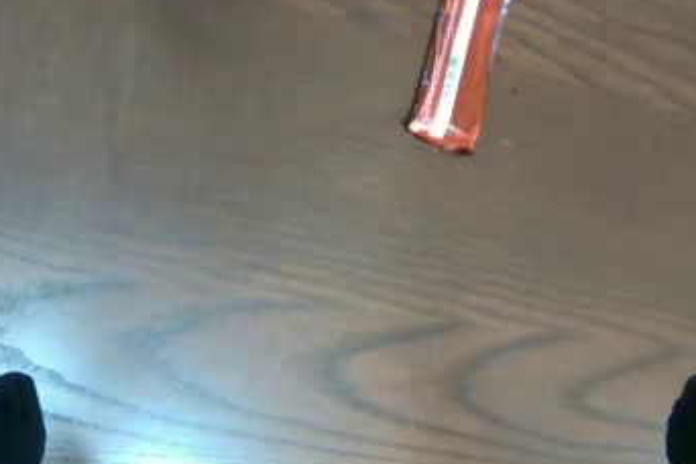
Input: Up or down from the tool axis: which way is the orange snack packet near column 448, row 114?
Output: down
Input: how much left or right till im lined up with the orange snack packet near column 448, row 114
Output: 0.065 m right
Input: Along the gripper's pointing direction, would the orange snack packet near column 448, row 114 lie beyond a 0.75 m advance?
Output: no
